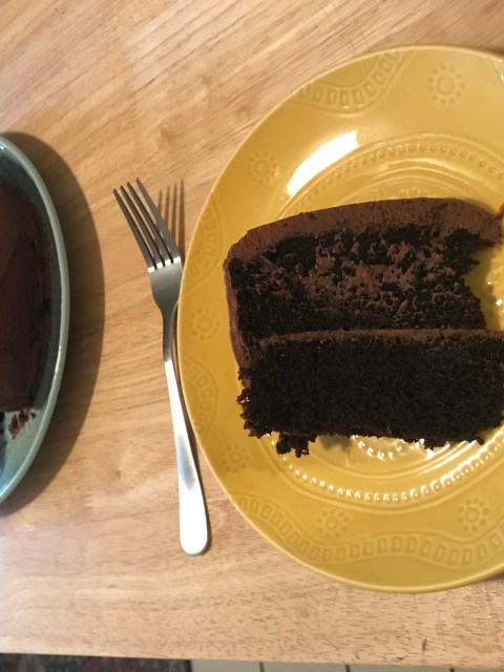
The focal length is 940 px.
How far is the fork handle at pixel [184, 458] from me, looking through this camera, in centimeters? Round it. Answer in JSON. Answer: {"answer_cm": 45}
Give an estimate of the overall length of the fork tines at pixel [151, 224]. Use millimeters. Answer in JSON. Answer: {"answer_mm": 45}
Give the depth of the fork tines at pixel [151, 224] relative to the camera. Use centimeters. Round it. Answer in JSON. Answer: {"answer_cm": 47}
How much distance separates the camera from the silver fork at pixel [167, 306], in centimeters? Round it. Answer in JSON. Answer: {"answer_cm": 47}
